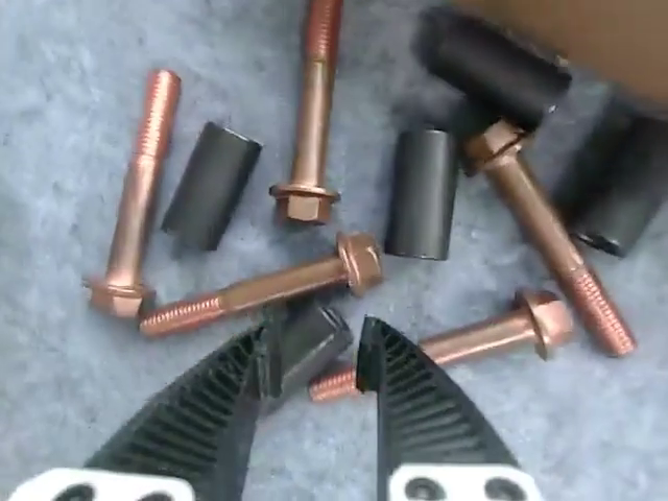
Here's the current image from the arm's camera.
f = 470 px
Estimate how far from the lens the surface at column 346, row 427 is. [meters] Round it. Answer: 0.15m
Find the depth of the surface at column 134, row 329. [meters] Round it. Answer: 0.15m
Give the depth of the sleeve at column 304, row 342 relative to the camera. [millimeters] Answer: 134mm
